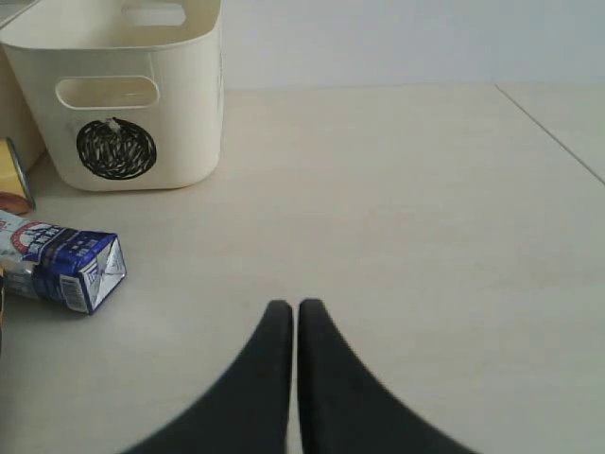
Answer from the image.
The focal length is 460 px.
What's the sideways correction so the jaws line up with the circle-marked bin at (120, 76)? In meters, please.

Maybe 0.142 m left.

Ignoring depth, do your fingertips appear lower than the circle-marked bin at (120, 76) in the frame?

Yes.

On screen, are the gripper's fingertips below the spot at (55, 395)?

No.

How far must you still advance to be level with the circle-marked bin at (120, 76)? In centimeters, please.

Looks like 29.3 cm.

